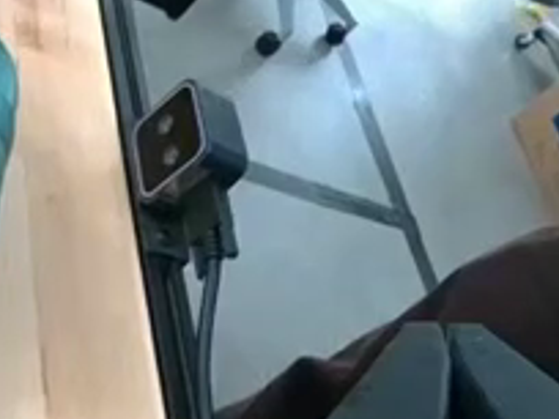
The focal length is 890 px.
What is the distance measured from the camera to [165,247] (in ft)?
1.326

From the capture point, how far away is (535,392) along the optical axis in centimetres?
8.0

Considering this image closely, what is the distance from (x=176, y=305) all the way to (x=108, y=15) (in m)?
0.187

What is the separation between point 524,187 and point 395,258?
3.084 ft

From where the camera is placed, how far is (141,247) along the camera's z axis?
16.04 inches

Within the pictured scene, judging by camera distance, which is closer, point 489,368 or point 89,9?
point 489,368

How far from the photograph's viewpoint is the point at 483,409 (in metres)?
0.081

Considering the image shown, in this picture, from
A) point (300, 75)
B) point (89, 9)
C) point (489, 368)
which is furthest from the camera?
point (300, 75)

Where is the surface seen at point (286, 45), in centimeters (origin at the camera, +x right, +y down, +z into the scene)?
(2.6, -44.6, 243.0)

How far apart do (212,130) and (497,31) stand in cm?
346.4

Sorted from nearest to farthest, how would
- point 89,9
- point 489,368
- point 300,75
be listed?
point 489,368
point 89,9
point 300,75

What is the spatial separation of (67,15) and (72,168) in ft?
0.344

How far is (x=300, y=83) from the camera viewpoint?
2.357 meters

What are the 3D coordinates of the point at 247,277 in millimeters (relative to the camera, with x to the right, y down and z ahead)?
(-56, 136, 1777)

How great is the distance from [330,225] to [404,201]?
0.362m

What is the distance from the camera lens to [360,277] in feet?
6.620

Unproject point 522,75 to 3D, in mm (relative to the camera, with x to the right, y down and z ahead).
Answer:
(993, -547, 3538)

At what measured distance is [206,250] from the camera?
15.38 inches

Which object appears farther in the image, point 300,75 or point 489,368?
point 300,75

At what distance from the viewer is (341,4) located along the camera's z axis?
2.712m

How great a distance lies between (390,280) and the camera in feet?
6.835

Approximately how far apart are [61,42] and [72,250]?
0.420 feet
